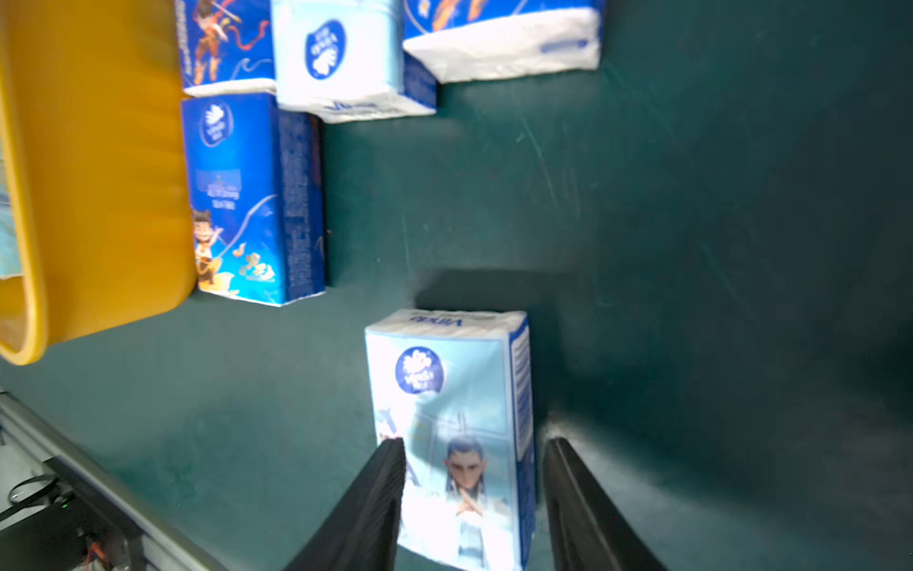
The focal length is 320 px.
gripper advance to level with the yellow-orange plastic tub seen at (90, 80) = 8.8 cm
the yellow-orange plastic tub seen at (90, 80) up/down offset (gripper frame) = up by 9.8 cm
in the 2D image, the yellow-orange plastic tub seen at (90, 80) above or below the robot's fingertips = above
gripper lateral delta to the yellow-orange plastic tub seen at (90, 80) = left by 15.3 cm
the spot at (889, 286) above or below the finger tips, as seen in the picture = above
